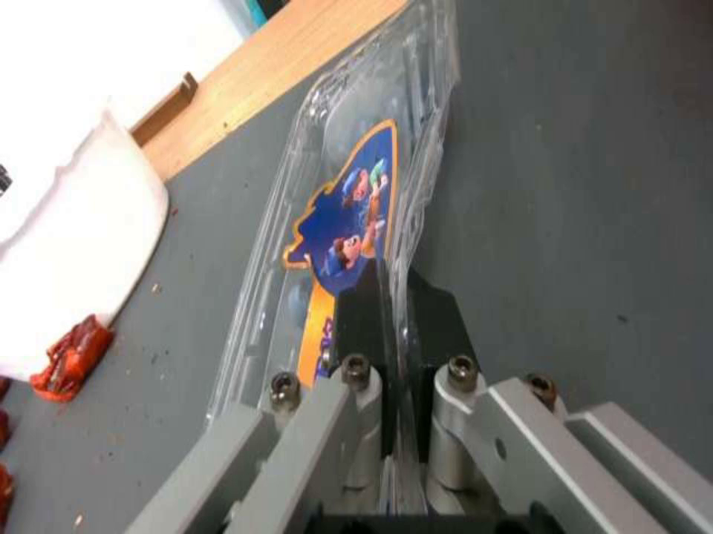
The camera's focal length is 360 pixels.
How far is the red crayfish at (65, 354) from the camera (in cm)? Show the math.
Actual span ≈ 3.5 cm
Opposite edges: (52, 345), (90, 371)
Apparent span = √((90 − 52)² + (371 − 345)²) = 46 px
Distance = focal length × actual span ÷ apparent span = 360 × 3.5 ÷ 46 = 27.4 cm
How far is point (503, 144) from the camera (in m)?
0.172
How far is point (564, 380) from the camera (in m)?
0.114
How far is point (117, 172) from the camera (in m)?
0.314
